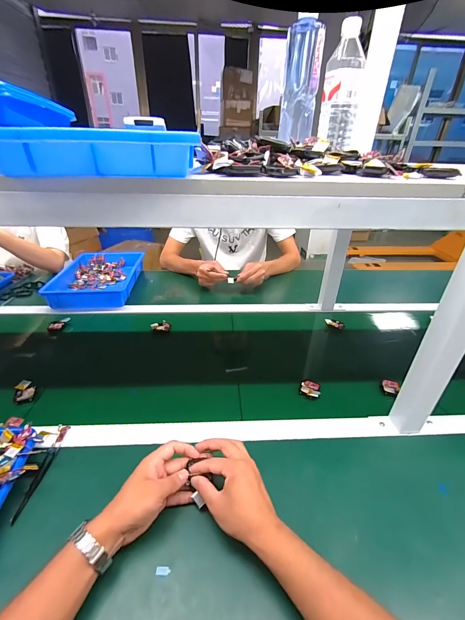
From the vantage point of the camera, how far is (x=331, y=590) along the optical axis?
28.5 cm

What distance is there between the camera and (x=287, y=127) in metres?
0.534

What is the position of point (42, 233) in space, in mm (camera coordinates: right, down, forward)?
(-704, -284, 1056)

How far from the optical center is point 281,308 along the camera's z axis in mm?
921

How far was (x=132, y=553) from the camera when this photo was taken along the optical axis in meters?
0.357

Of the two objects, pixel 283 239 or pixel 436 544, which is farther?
pixel 283 239

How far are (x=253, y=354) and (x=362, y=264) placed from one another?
6.045 feet

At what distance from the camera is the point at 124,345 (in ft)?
4.323

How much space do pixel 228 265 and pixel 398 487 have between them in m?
0.950

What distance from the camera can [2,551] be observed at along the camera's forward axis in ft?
1.178

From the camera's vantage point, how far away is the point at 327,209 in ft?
1.140

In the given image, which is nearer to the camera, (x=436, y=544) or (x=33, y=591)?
(x=33, y=591)

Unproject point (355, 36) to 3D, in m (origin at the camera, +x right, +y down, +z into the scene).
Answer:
(0.216, -0.480, 0.501)

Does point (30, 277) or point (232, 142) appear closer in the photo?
point (232, 142)

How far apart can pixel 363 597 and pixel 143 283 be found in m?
1.021

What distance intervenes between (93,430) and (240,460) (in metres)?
0.306

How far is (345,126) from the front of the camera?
56.0cm

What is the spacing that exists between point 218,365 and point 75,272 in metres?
0.651

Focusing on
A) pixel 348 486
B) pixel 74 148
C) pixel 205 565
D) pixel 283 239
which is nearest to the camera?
pixel 74 148

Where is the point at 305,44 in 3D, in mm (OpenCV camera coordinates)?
(119, -433, 464)

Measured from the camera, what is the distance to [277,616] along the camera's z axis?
312 mm

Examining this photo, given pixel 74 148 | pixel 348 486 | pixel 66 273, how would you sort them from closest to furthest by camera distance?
pixel 74 148 → pixel 348 486 → pixel 66 273

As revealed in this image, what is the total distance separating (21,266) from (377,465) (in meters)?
1.214
